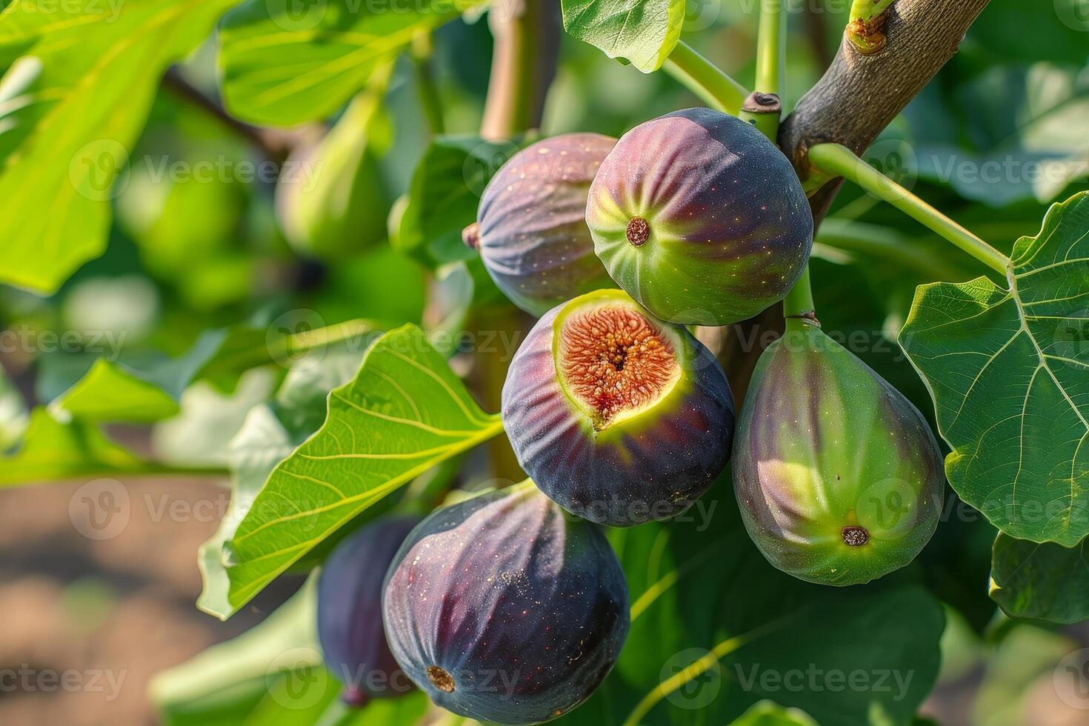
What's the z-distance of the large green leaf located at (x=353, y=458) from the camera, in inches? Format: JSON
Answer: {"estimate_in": 15.1}
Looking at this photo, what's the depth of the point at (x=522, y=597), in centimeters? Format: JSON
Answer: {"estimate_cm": 35.7}
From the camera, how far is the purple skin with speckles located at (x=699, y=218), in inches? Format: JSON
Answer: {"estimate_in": 12.5}
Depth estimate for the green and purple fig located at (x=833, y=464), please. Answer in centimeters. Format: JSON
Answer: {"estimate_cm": 31.8}
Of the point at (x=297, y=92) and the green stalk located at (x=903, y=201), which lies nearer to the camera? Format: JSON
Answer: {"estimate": "green stalk located at (x=903, y=201)"}
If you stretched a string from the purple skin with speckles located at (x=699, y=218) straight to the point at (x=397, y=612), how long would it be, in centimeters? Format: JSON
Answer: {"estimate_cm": 12.9}
